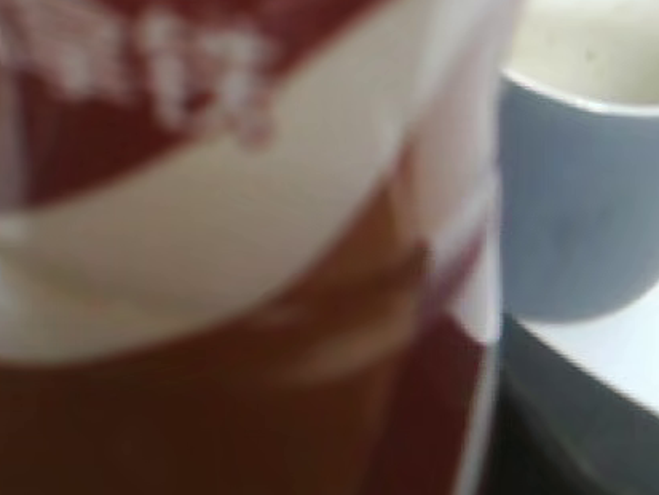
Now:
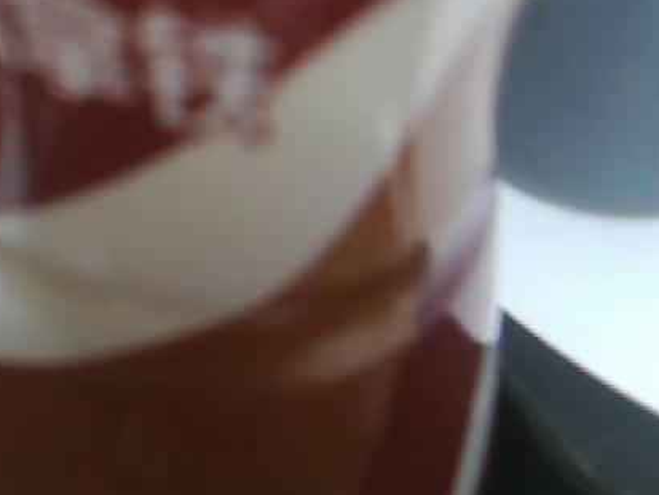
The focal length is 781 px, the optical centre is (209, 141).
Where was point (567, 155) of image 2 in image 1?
hidden
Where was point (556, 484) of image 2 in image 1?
on the gripper
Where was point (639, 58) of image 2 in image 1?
[533, 205]
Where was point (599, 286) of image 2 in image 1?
hidden
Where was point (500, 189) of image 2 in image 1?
hidden
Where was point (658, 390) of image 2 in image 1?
hidden
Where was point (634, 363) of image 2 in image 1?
hidden
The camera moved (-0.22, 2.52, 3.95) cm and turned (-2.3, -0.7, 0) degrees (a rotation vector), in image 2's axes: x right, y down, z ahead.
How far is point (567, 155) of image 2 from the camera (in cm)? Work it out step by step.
In image 1: hidden, so can't triangulate
Estimated depth ≈ 18.4 cm
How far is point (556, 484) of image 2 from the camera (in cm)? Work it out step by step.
In image 1: it moves with the camera, so can't triangulate
Estimated depth ≈ 7.1 cm
